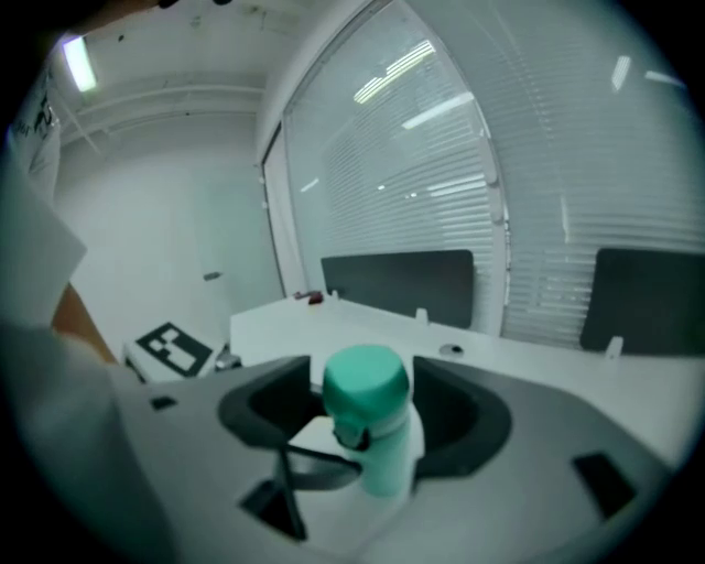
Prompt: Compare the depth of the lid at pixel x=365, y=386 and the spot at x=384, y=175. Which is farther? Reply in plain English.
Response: The spot at x=384, y=175, it's more distant.

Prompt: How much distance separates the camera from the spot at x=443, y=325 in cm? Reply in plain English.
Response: I'd say 49.7 cm.

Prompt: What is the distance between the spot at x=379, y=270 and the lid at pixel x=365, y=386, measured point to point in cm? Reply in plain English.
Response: About 58.1 cm, straight-line.

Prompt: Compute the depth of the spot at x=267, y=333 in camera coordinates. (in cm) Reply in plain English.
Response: Depth: 65.3 cm.

